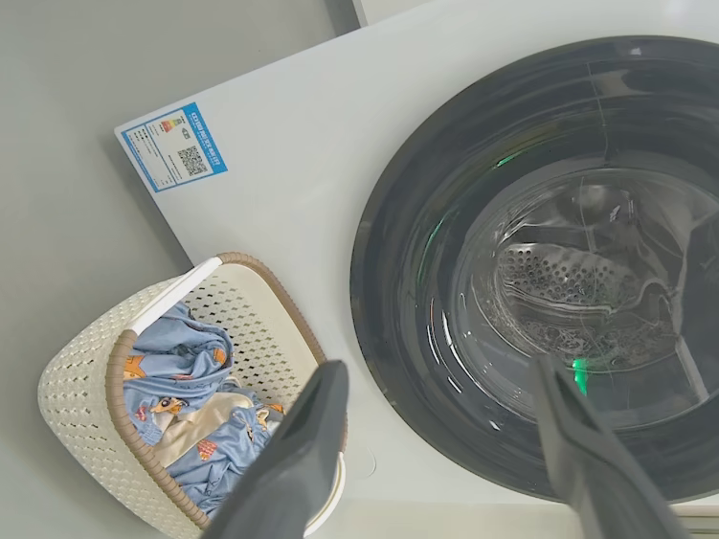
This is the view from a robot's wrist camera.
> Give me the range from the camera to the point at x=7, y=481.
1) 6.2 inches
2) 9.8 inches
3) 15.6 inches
3)
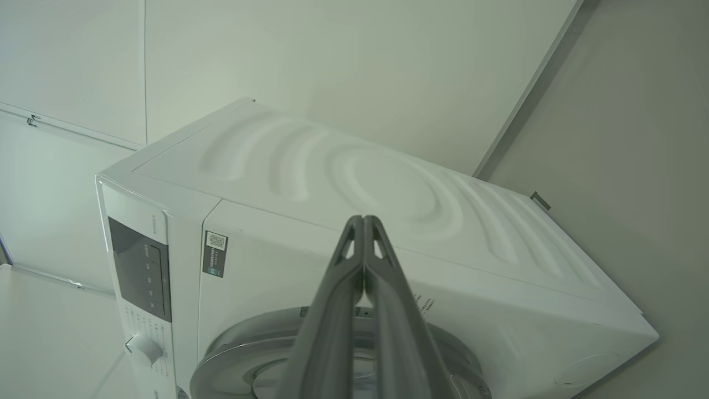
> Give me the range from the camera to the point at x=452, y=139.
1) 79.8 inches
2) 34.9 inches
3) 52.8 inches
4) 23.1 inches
2)
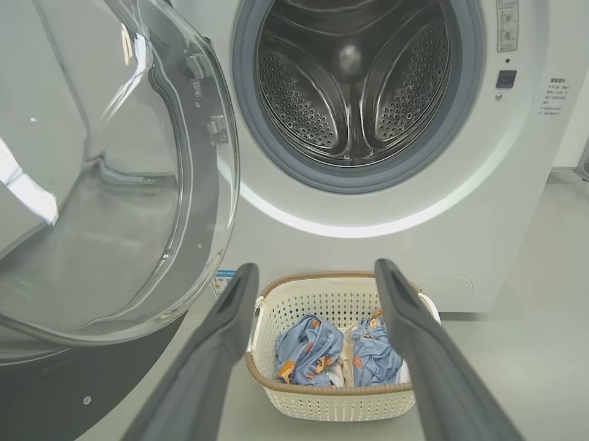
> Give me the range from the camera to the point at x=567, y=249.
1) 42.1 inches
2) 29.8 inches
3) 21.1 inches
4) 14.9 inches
2)
